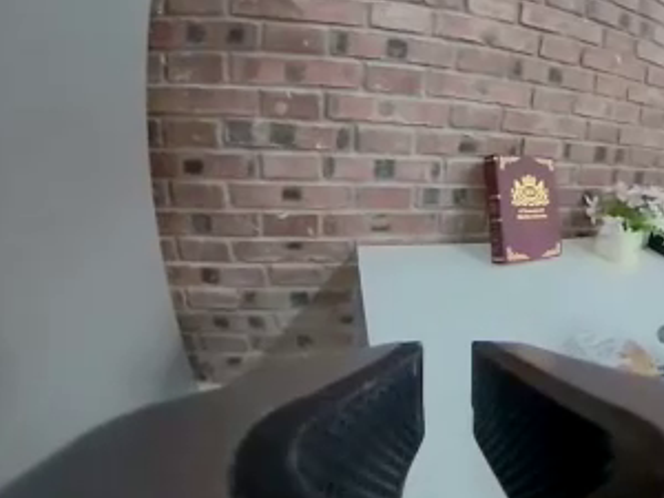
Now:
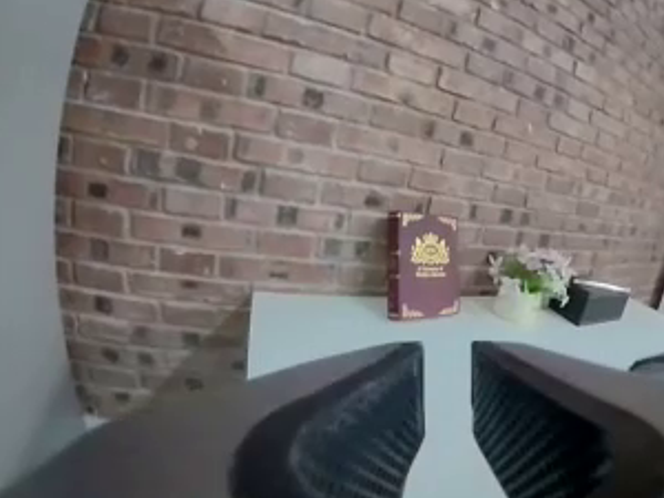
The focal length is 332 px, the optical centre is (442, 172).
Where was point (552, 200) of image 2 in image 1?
[645, 134]
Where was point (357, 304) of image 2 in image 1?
[460, 251]
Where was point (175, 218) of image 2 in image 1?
[274, 183]
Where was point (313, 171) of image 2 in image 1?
[405, 122]
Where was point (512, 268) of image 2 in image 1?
[612, 207]
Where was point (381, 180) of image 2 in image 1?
[473, 124]
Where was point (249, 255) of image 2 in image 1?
[350, 211]
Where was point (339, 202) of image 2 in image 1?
[434, 151]
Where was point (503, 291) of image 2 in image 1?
[604, 230]
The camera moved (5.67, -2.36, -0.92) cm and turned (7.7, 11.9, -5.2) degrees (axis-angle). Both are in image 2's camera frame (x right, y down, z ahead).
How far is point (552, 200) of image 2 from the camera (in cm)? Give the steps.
Same point in image 1: (645, 134)
Lens distortion: too large to triangulate
Estimated depth ≈ 97.8 cm
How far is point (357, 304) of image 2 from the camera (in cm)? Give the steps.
Same point in image 1: (460, 251)
Lens distortion: too large to triangulate
Estimated depth ≈ 68.2 cm
